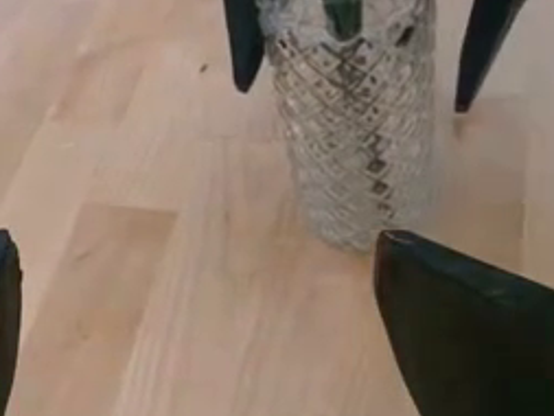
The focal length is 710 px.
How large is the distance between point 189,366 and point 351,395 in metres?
0.060

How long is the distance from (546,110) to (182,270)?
0.170 meters

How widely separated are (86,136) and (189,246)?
94 millimetres

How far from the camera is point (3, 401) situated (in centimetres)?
9.4

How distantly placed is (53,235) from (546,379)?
28.1 centimetres

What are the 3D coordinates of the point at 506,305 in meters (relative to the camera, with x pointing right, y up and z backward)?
(0.024, -0.010, -0.085)

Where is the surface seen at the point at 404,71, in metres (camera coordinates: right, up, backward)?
(0.039, 0.044, -0.234)

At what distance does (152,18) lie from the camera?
411 mm

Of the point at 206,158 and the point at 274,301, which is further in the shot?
the point at 206,158

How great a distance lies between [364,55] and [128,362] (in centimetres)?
15.0

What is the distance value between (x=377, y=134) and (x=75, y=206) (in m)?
0.156

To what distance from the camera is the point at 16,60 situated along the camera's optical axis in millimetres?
407

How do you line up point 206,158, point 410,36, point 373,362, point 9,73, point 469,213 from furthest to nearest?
point 9,73
point 206,158
point 469,213
point 373,362
point 410,36

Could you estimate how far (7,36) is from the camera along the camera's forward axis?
1.392 feet

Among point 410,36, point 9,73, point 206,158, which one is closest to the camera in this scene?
point 410,36

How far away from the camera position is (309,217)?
303mm

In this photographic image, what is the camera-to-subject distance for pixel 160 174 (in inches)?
13.34

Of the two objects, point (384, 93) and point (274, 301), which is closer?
point (384, 93)

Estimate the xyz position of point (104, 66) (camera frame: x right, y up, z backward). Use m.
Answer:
(-0.098, 0.080, -0.392)

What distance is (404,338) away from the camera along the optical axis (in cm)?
10.4

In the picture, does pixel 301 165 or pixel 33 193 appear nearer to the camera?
pixel 301 165

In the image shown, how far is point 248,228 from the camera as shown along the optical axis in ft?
1.027

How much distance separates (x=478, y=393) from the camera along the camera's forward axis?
0.088 metres
